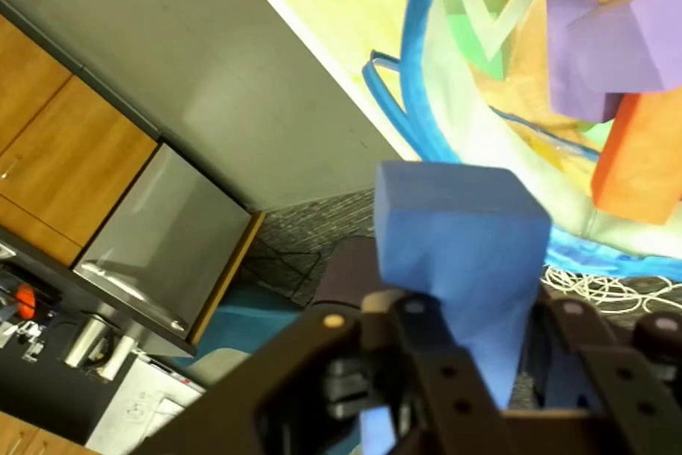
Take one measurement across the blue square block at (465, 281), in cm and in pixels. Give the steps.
Real span: about 4.0 cm
Edge pixels: (378, 264), (536, 295)
Span in pixels = sqrt((536 - 378)^2 + (295 - 264)^2) = 161 px
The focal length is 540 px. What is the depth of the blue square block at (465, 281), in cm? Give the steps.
Depth = focal length * real span / span in pixels = 540 * 4.0 / 161 = 13.4 cm
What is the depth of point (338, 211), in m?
2.39
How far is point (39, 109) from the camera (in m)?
2.17
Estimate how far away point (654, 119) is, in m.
0.25
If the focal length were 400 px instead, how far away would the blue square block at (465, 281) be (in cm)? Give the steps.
Depth = focal length * real span / span in pixels = 400 * 4.0 / 161 = 9.9 cm
